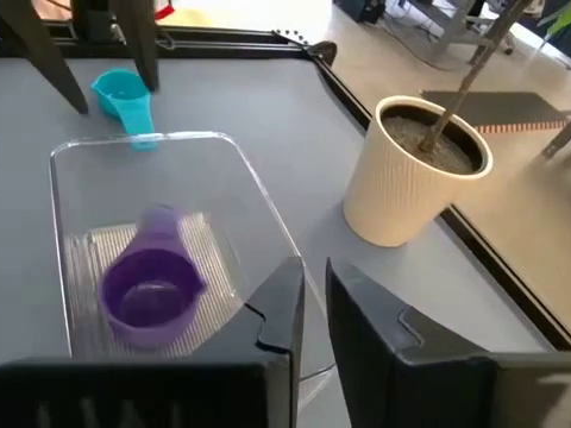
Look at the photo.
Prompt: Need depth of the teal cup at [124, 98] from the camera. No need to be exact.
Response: 0.50m.

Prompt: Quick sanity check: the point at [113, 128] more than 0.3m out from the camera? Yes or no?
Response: Yes.

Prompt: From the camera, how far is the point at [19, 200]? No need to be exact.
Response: 0.38m.

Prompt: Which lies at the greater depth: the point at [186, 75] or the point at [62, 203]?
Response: The point at [186, 75].

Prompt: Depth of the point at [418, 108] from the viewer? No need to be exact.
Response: 0.44m.

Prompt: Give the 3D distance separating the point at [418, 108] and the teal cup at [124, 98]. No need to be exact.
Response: 0.36m.

